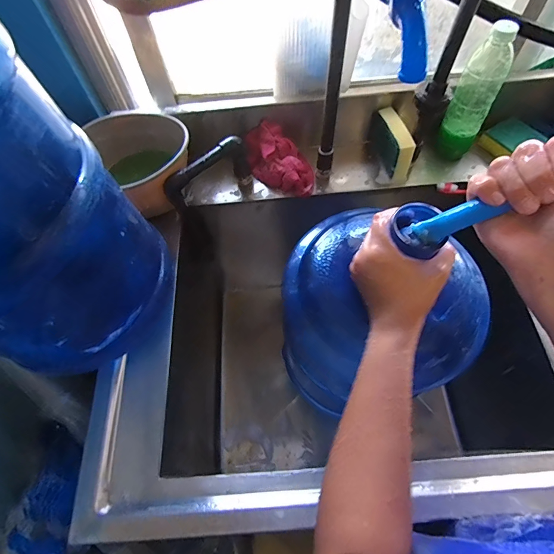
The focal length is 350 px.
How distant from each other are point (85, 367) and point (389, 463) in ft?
1.291

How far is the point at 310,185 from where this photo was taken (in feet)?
2.005

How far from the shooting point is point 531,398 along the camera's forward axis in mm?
674

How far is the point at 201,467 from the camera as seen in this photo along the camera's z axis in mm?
672

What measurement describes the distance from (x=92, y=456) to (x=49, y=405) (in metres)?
0.127

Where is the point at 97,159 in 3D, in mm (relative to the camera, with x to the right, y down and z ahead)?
(-186, -121, 361)

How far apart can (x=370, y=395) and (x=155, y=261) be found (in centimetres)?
32.2

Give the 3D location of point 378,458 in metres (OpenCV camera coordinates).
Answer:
(0.087, 0.156, 0.298)

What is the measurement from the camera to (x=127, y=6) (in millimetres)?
522

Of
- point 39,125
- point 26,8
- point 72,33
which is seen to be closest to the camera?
point 39,125

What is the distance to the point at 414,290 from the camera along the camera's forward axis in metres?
0.332

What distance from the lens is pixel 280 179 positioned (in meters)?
0.611

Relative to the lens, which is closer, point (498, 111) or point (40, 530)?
point (40, 530)

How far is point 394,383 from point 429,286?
0.318ft

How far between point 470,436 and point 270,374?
0.440 metres

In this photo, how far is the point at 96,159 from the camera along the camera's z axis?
360 mm

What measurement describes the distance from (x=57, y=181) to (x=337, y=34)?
1.188 ft

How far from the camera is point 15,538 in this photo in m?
0.478

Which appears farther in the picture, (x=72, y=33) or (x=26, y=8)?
(x=72, y=33)

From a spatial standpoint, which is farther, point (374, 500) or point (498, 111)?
point (498, 111)

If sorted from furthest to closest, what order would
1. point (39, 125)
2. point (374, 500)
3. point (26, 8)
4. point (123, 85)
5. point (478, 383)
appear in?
point (478, 383) → point (123, 85) → point (26, 8) → point (39, 125) → point (374, 500)

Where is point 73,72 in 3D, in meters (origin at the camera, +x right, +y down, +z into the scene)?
(-0.318, -0.320, 0.544)

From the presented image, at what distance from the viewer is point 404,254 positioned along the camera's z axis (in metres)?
0.329
